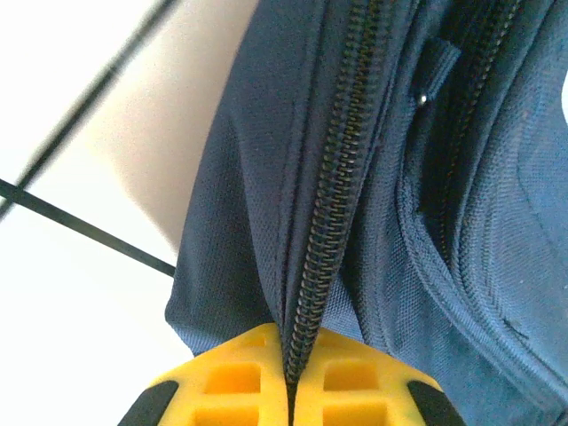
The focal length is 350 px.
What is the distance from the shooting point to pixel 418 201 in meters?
0.132

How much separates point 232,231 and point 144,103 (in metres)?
0.047

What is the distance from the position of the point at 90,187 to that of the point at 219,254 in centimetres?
4.3

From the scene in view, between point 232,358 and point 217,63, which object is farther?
point 217,63

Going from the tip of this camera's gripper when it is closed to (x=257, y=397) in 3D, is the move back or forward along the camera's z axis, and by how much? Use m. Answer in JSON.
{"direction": "back", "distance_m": 0.034}

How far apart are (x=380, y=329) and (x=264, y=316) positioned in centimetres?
4.9

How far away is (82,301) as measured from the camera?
0.112m

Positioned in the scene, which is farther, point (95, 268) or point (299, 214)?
point (95, 268)

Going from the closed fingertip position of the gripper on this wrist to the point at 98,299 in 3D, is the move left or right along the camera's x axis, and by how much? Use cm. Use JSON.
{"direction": "left", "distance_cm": 6.2}

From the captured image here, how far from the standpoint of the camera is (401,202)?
0.421 feet

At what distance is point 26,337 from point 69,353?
0.048 ft

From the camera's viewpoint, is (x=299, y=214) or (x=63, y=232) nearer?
(x=299, y=214)

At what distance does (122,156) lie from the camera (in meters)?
0.106

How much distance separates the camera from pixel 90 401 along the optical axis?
4.88 inches

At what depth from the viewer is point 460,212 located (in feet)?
0.426

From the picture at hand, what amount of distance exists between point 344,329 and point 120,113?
0.335 feet

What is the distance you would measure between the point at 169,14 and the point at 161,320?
0.339 ft

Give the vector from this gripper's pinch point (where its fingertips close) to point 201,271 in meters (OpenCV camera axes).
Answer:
(-0.026, -0.017, 0.014)

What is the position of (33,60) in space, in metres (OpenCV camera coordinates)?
(-0.063, -0.039, 0.088)

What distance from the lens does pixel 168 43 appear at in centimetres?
10.4

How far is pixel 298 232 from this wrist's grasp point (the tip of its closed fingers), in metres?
0.037

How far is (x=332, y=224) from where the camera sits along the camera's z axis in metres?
0.069

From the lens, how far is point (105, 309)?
0.384 ft

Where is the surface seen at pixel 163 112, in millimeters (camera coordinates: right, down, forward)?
(-37, -32, 110)

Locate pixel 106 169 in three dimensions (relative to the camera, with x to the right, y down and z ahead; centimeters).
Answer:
(-5.3, -1.4, 10.5)
